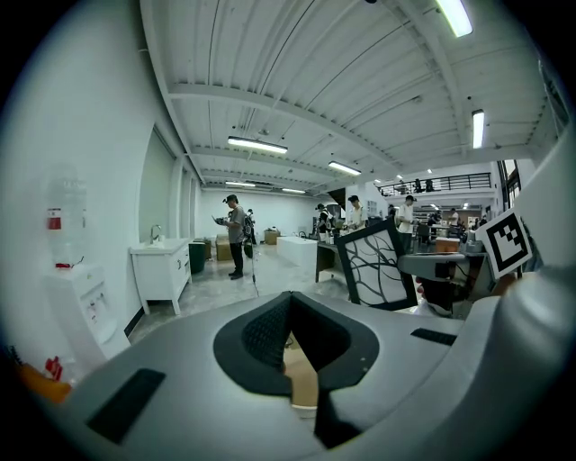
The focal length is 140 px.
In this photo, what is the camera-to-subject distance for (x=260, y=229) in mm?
5495

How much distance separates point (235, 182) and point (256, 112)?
11.530ft

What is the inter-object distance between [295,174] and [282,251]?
9.362 feet

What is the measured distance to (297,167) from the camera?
4078 mm

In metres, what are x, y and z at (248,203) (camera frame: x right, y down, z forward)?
(-1.634, -0.924, 5.332)

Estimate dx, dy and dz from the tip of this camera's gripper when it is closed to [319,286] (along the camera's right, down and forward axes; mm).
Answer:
(537, 1016, 2157)

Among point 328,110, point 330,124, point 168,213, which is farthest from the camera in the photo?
point 168,213

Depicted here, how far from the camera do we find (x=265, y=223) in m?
5.55

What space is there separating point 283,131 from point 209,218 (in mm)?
4358

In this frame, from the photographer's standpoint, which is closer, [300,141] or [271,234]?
[300,141]

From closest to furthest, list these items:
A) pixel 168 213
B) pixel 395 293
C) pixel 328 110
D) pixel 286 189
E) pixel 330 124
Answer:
1. pixel 395 293
2. pixel 328 110
3. pixel 330 124
4. pixel 168 213
5. pixel 286 189

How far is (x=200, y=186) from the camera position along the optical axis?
477.2 centimetres

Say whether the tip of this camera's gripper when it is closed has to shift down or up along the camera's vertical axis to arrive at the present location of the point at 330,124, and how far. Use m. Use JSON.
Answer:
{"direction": "up", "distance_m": 1.908}

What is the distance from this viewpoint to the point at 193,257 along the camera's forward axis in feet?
7.79

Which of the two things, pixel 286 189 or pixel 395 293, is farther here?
pixel 286 189

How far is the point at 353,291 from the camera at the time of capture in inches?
9.33

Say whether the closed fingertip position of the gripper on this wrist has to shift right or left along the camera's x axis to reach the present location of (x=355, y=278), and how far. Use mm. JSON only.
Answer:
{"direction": "right", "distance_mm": 116}

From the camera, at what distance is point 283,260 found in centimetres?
394.5

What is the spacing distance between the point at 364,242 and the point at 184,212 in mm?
4680

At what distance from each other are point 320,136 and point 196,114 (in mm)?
2489

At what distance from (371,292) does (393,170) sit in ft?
16.98

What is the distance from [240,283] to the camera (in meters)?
2.34

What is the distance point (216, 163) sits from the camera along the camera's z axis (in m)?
3.89

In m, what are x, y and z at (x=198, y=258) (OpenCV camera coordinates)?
(-1.863, 0.662, 2.451)

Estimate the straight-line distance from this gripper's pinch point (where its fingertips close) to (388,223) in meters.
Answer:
0.19

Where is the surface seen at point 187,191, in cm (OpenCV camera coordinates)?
(-309.6, -108.0, 351.4)
